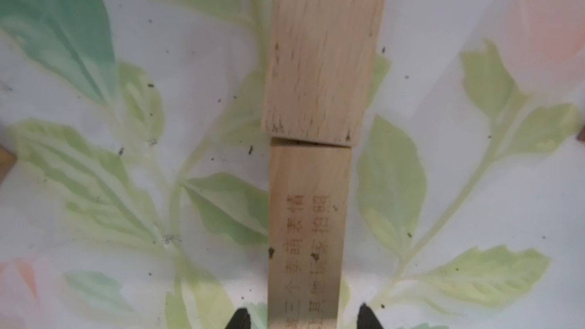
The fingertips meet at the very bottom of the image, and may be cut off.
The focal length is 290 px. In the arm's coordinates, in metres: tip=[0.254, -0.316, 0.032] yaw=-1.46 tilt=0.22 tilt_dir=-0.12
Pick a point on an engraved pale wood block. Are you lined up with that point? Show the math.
Engraved pale wood block: at (307, 167)
Spot straight below the gripper: (305, 315)
Error right in the image: about 0.000 m
Error up in the image: about 0.049 m
Image right, in the arm's axes = (cos(yaw), sin(yaw)) = (cos(-1.46), sin(-1.46)) = (0.111, -0.994)
Image up, in the arm's axes = (-sin(yaw), cos(yaw)) = (0.994, 0.111)
Move = error right * image right + error up * image up = 0.000 * (0.111, -0.994) + 0.049 * (0.994, 0.111) = (0.049, 0.005) m
Target = tip + move = (0.254, -0.316) + (0.049, 0.005) = (0.303, -0.311) m
Length of the move = sqrt(0.049^2 + 0.005^2) = 0.049 m
Lined up (within 0.02 m)? 0.049 >= 0.02, so no
